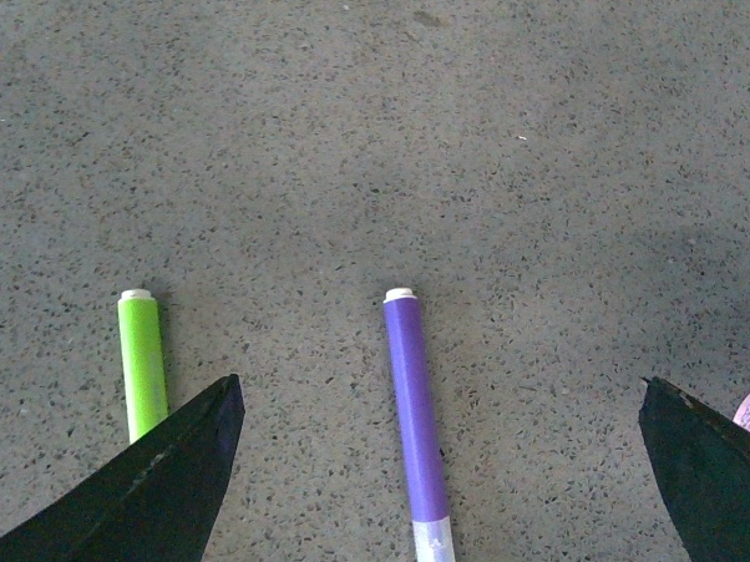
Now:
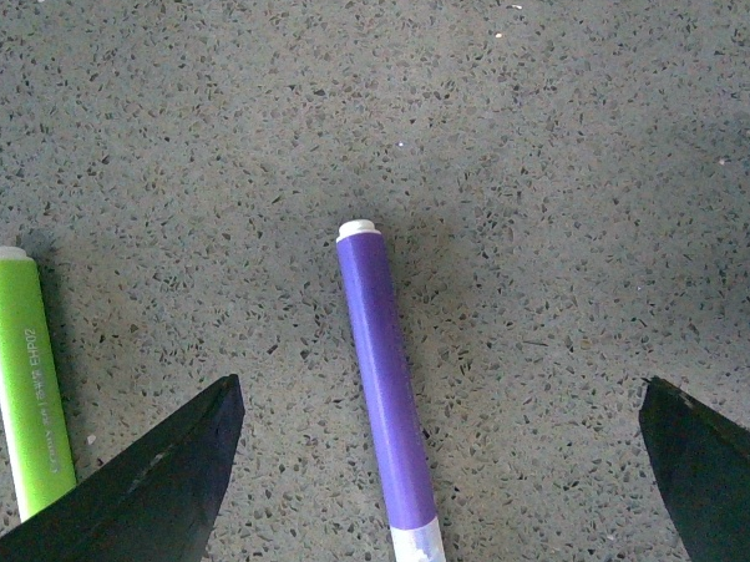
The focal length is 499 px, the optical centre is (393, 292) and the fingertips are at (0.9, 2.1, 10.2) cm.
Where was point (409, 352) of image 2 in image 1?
[433, 389]
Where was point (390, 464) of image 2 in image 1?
[416, 468]
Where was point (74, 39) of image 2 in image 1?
[197, 139]
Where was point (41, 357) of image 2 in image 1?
[158, 373]
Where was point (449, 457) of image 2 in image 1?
[458, 472]
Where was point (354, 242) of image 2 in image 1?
[398, 304]
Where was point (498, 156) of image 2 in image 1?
[505, 246]
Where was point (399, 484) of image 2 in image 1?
[422, 483]
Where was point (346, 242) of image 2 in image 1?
[392, 303]
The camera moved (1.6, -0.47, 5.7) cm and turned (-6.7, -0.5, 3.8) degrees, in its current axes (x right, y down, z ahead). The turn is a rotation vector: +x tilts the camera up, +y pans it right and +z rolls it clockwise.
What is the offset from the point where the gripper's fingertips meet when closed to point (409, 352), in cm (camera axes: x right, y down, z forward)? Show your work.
In image 1: (433, 389)
Lens distortion: small
Corrected for the turn = (433, 389) rotated by (6.7, 0.5, -3.8) degrees = (441, 327)
Parallax in x = 441 - 409 = 32 px
Pixels from centre = 441 - 393 = 48 px
Depth = (focal length · move right - pixels from centre · move ahead) / parallax = (499 · 1.6 - 48 · 5.7) / 32 = (798.4 - 273.6) / 32 = 524.8 / 32 = 16.4 cm
Right of the camera = (x - centre x) · depth / focal length = (409 - 393) · 16.4 / 499 = 0.5 cm
Down from the camera = (y - centre y) · depth / focal length = (352 - 292) · 16.4 / 499 = 2.0 cm
Offset = (right, down, depth) - fingertips = (0.5, 2.0, 16.4) - (0.9, 2.1, 10.2) = (-0.4, -0.1, 6.2) cm
Between the fingers? no
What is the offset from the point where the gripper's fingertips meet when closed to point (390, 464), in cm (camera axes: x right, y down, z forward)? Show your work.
In image 1: (416, 468)
Lens distortion: small
Corrected for the turn = (416, 468) rotated by (6.7, 0.5, -3.8) degrees = (429, 403)
Parallax in y = 403 - 464 = -61 px
Pixels from centre = 403 - 292 = 111 px
Depth = (focal length · move down - pixels from centre · move ahead) / parallax = (499 · (-0.47) - 111 · 5.7) / (-61) = (-234.53 - 632.7) / (-61) = -867.23 / (-61) = 14.2 cm
Right of the camera = (x - centre x) · depth / focal length = (390 - 393) · 14.2 / 499 = -0.1 cm
Down from the camera = (y - centre y) · depth / focal length = (464 - 292) · 14.2 / 499 = 4.9 cm
Offset = (right, down, depth) - fingertips = (-0.1, 4.9, 14.2) - (0.9, 2.1, 10.2) = (-1.0, 2.8, 4.0) cm
Between the fingers? no
